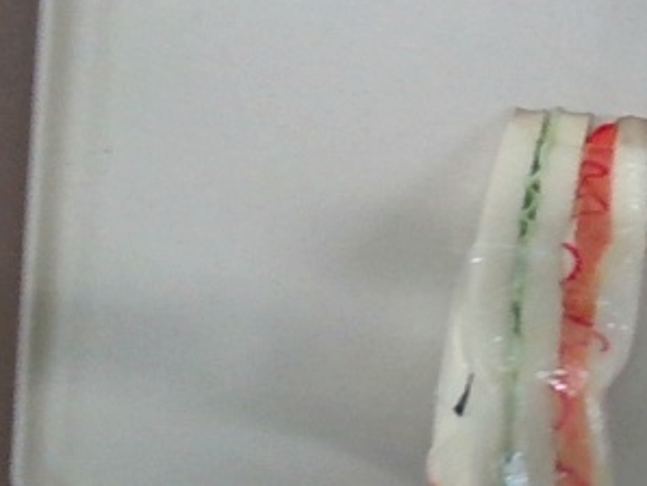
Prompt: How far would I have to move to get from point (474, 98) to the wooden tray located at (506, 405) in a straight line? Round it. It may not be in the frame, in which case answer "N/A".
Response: N/A

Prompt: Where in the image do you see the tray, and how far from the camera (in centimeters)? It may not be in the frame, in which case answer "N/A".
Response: (231, 170), 31 cm

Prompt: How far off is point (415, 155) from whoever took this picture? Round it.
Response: ~30 cm

